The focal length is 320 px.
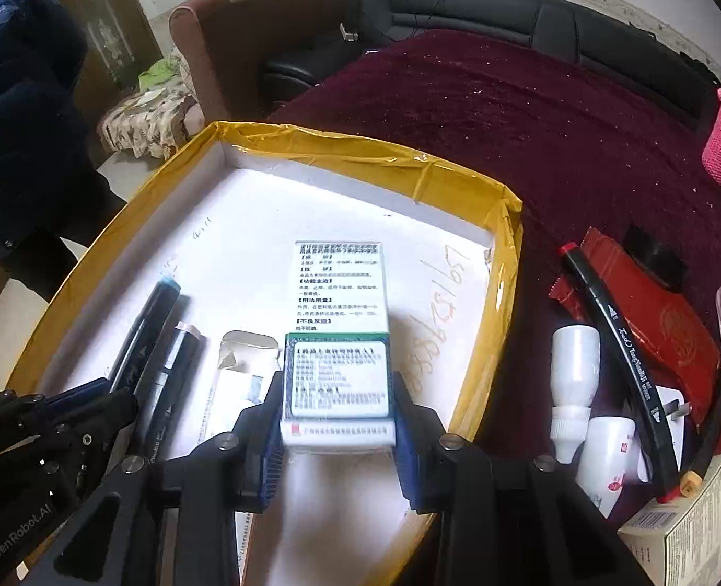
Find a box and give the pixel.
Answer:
[679, 537]

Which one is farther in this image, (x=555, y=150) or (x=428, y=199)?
(x=555, y=150)

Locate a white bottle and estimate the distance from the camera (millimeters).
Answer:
[573, 375], 117 millimeters

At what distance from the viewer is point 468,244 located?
17.7 centimetres

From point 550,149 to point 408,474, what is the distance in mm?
290

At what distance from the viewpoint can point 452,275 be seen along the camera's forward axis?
0.168 m

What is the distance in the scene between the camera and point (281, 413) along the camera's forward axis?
0.089 metres

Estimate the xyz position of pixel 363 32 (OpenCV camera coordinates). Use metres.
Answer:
(0.039, -1.168, 1.086)

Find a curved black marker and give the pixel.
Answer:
(623, 354)

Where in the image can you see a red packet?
(654, 317)

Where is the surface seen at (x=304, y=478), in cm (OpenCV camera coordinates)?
(-2.3, 8.1, 12.1)

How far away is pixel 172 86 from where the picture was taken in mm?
1465

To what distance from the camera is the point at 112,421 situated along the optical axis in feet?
0.336

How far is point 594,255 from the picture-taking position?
0.158 m

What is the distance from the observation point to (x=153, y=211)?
0.184 meters

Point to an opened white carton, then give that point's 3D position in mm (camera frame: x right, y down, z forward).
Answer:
[241, 360], at (-60, 34, 151)

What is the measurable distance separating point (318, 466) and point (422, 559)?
0.066 meters

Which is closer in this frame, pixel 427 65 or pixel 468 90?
pixel 468 90

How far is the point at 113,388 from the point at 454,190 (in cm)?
21.0

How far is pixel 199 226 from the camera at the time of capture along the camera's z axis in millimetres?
200

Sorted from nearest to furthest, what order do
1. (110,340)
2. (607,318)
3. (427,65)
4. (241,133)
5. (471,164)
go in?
(607,318)
(110,340)
(241,133)
(471,164)
(427,65)

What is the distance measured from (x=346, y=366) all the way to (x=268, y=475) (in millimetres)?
41

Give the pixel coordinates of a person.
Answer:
(0, 145)
